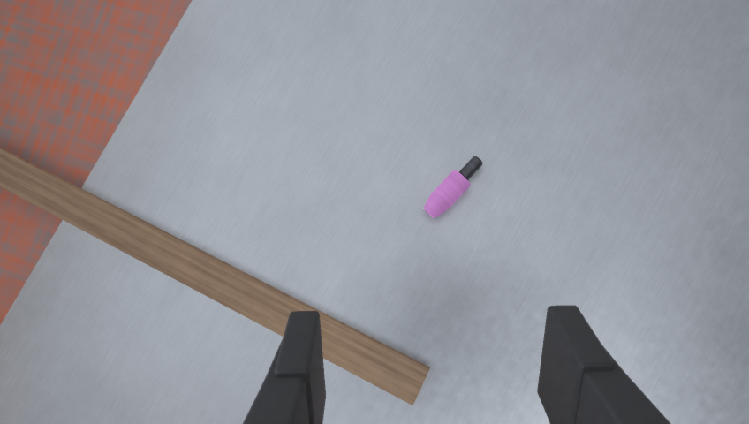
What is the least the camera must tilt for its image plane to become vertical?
80 degrees
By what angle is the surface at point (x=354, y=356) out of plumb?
90 degrees
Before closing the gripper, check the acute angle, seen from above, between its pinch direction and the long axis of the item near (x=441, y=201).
45 degrees
